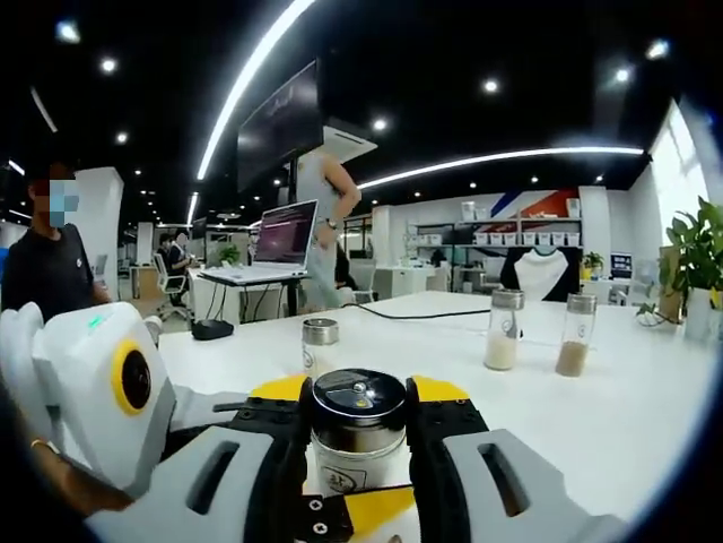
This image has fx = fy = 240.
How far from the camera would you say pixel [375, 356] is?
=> around 39.5 centimeters
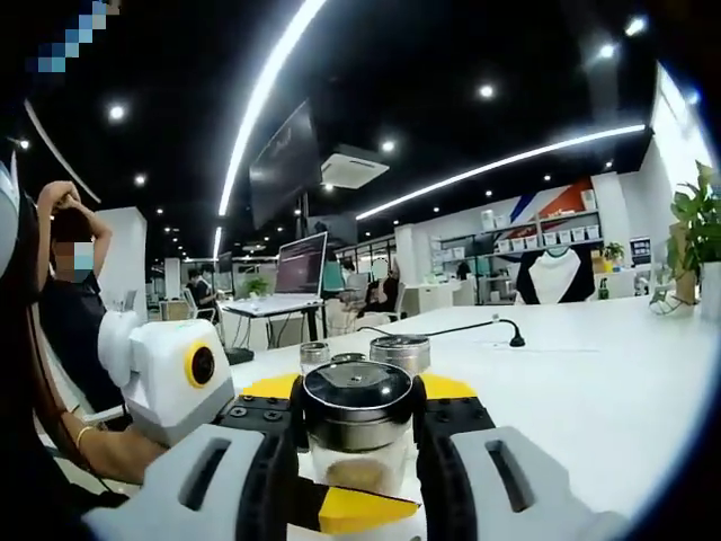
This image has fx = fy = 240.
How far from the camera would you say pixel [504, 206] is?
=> around 472.7 centimeters
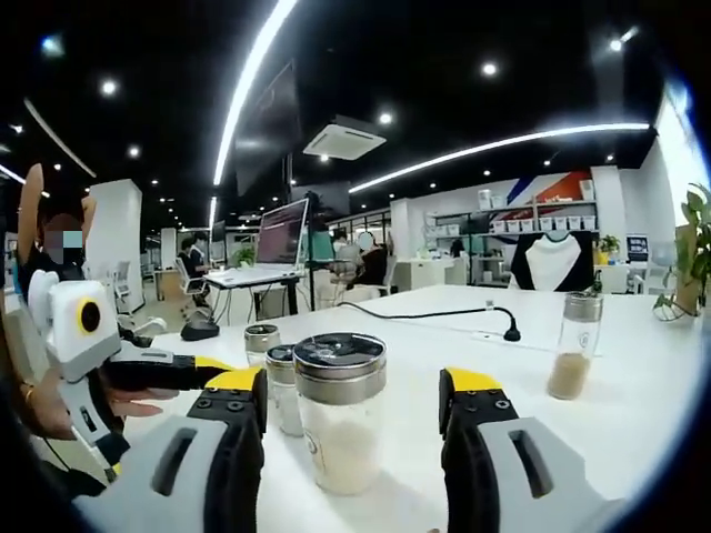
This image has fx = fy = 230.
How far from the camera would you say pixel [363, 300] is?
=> around 224.3 centimeters
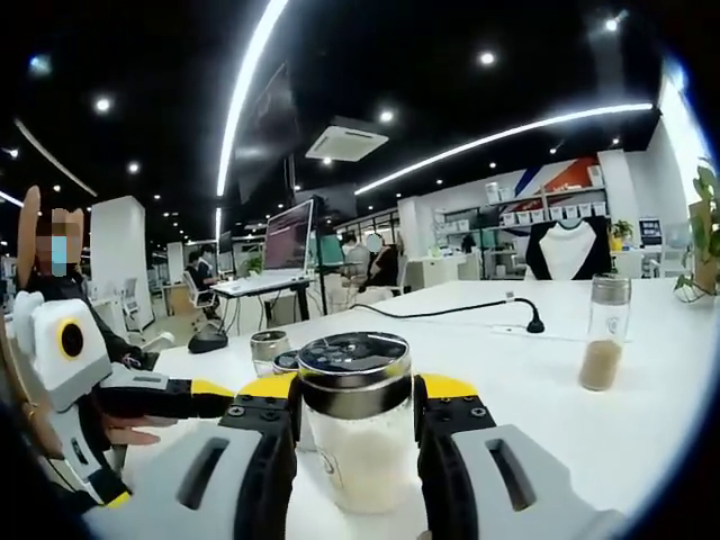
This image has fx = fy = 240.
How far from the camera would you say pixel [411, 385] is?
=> around 10.1 centimeters
